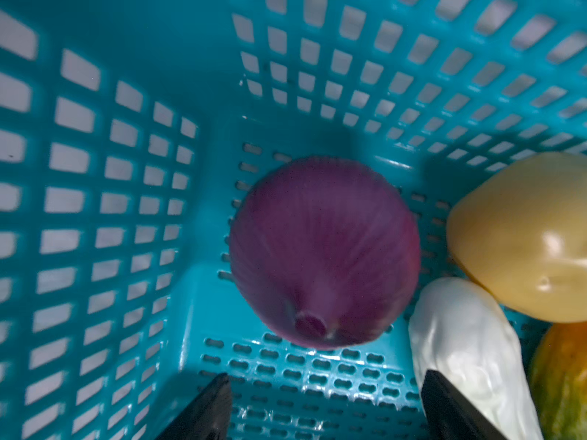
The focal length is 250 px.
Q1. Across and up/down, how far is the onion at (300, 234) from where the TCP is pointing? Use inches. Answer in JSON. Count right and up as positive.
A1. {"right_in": -0.3, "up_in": 2.2}

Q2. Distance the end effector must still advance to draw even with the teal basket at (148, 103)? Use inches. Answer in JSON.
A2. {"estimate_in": 1.4}

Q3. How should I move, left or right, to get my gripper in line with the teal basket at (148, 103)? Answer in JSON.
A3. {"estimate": "left"}

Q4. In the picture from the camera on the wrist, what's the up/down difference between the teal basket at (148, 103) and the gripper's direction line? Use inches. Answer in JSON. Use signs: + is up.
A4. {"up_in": 3.5}

